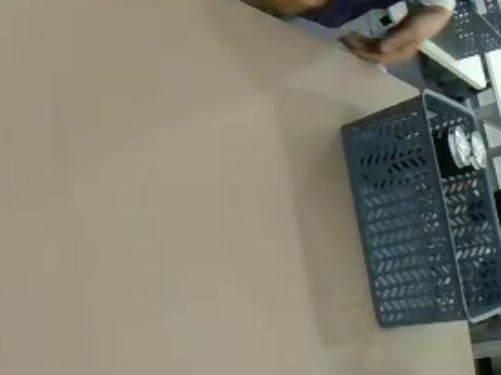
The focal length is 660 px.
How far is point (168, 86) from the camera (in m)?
0.587
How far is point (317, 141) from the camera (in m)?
0.808
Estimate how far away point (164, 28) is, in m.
0.597
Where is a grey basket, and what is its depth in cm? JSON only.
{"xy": [429, 228], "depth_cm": 80.2}
